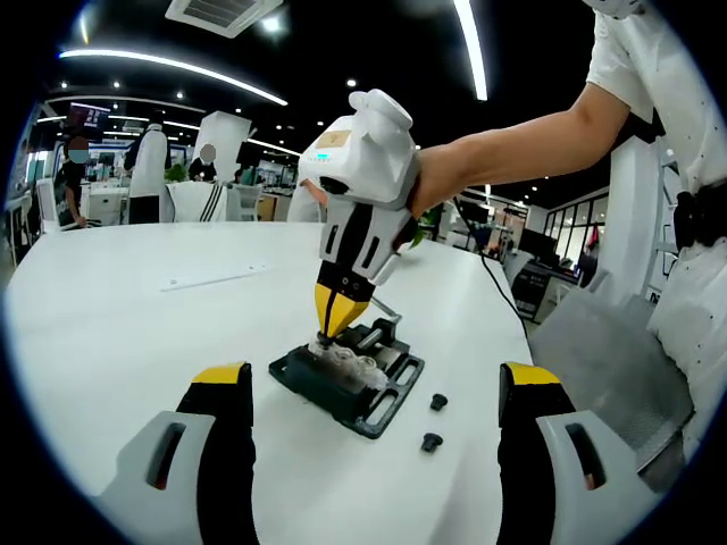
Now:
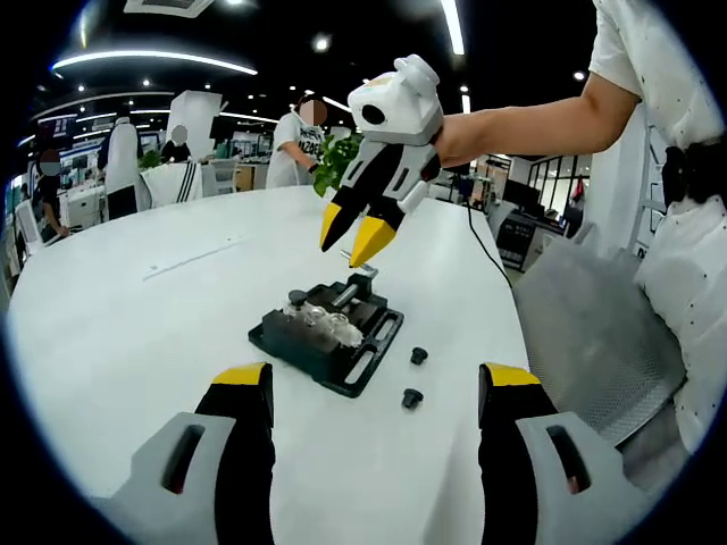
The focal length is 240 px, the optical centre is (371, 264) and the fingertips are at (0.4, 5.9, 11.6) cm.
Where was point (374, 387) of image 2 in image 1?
[394, 430]
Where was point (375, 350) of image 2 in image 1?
[396, 394]
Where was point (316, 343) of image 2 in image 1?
[343, 383]
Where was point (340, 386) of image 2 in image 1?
[361, 427]
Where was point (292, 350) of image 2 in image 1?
[316, 388]
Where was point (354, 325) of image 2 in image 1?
[381, 369]
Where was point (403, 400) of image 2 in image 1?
[423, 443]
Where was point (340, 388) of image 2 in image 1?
[361, 429]
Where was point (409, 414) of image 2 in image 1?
[428, 457]
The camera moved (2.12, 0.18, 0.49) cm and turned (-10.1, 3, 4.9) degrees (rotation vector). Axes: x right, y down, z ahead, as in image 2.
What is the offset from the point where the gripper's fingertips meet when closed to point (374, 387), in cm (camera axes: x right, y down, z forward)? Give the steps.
In image 1: (394, 430)
Lens distortion: too large to triangulate
Estimated depth ≈ 21.8 cm
Right of the camera ≈ 0.3 cm
Down from the camera ≈ 12.3 cm
Offset = (right, down, depth) − fingertips = (0.3, 12.3, 21.8) − (0.4, 5.9, 11.6) = (-0.1, 6.4, 10.2) cm
Between the fingers? no
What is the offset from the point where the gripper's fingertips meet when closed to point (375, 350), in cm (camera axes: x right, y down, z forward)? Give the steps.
In image 1: (396, 394)
Lens distortion: too large to triangulate
Estimated depth ≈ 25.8 cm
Right of the camera ≈ 0.5 cm
Down from the camera ≈ 9.6 cm
Offset = (right, down, depth) − fingertips = (0.5, 9.6, 25.8) − (0.4, 5.9, 11.6) = (0.1, 3.7, 14.2) cm
Between the fingers? no
